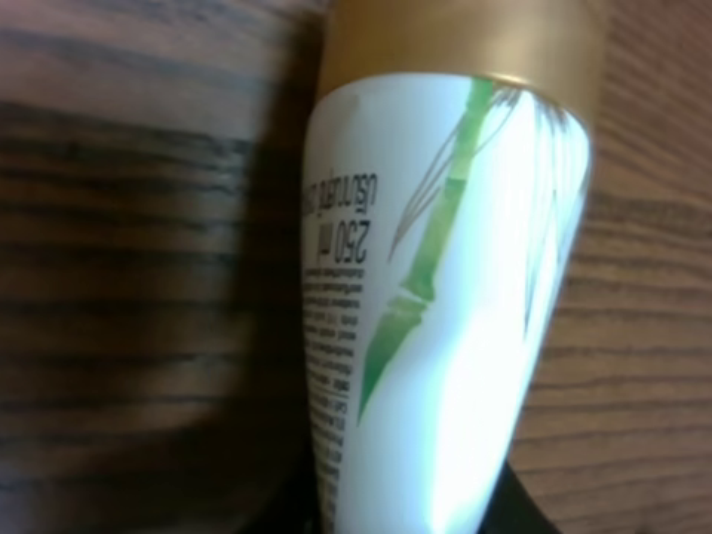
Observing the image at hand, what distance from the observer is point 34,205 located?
8.3 cm

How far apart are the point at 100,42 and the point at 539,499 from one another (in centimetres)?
15.1

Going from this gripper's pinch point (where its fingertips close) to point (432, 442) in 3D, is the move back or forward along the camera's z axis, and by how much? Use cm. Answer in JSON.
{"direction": "back", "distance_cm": 3.7}

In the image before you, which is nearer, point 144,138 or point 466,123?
point 466,123

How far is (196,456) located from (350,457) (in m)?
0.049

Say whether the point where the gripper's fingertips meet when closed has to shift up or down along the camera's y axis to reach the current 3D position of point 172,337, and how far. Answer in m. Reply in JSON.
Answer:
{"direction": "up", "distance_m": 0.021}

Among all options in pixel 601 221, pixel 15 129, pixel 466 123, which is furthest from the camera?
pixel 601 221

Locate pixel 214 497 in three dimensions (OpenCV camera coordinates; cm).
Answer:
(-2.8, 4.6, 9.9)

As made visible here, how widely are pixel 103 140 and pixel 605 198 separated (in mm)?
125

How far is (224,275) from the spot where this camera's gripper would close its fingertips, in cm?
4.6

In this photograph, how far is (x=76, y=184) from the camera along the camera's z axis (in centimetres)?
8.4

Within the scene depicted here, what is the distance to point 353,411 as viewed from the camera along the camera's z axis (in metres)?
0.061

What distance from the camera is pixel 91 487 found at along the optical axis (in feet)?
0.295

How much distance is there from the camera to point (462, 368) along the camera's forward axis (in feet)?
0.189

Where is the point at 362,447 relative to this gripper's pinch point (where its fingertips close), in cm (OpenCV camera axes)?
(-0.6, -1.2, -3.5)

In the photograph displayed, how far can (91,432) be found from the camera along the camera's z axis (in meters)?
0.089

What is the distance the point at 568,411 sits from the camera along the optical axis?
0.448ft

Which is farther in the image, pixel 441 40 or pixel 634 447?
pixel 634 447

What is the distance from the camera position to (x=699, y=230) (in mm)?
153

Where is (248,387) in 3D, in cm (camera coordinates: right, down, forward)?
(-2.1, 2.4, 9.9)

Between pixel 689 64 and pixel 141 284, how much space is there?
167 millimetres

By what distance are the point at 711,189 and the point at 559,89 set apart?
13.1 cm

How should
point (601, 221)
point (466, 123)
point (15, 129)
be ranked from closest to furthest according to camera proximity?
1. point (466, 123)
2. point (15, 129)
3. point (601, 221)

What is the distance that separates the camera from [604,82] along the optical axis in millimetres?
129

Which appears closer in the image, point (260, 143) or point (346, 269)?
point (346, 269)

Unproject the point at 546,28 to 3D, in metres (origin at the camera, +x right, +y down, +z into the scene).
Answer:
(0.025, -0.031, 0.061)

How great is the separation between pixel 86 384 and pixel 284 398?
36 millimetres
